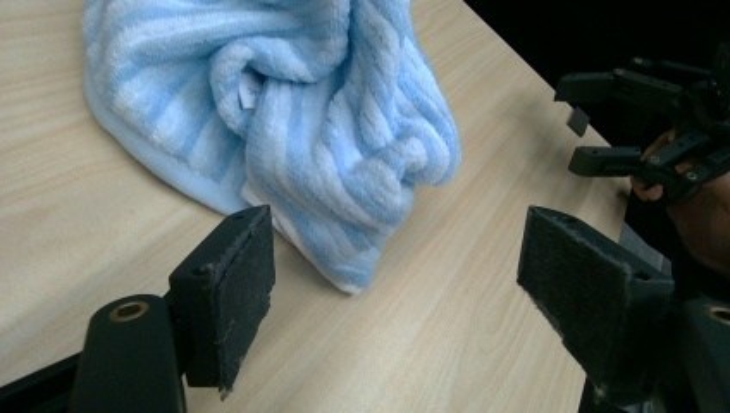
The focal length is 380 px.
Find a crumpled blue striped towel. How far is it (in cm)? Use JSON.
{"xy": [284, 110], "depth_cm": 17.2}
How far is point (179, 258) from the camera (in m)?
0.162
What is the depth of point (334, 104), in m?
0.172
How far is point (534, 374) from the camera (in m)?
0.217
